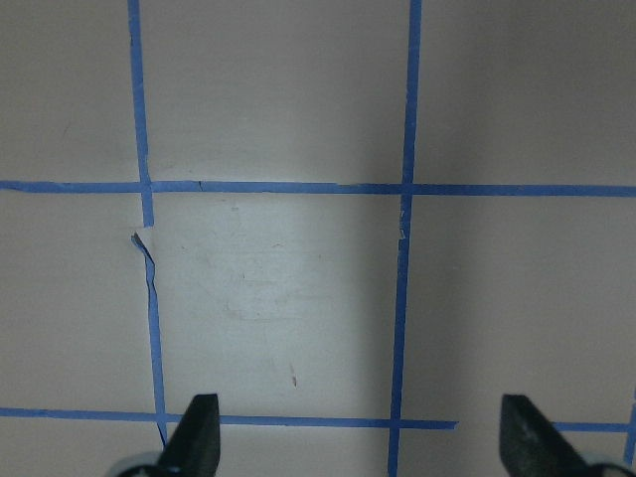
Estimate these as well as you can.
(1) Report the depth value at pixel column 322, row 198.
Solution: 42.5 cm
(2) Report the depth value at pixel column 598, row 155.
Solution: 41.1 cm
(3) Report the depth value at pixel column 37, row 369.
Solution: 46.8 cm
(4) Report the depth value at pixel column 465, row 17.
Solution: 39.0 cm
